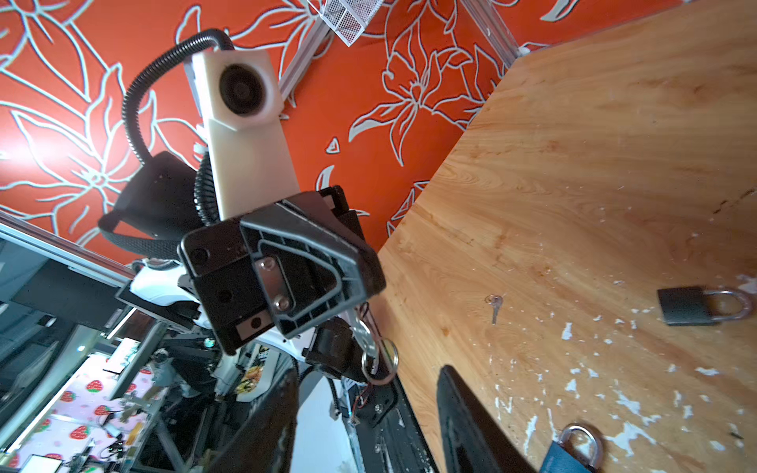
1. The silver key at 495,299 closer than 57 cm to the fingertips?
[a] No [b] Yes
b
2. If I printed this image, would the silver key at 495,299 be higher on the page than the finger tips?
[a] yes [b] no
a
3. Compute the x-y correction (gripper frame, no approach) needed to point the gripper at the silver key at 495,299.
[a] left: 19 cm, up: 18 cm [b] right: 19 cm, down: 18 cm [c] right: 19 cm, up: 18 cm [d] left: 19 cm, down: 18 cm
b
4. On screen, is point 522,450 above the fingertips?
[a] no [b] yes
a
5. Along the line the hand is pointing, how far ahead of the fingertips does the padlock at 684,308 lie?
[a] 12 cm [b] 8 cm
a
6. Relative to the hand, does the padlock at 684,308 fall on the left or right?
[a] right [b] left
a
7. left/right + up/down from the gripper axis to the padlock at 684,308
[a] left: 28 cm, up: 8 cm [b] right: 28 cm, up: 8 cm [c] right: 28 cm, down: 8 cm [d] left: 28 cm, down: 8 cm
c
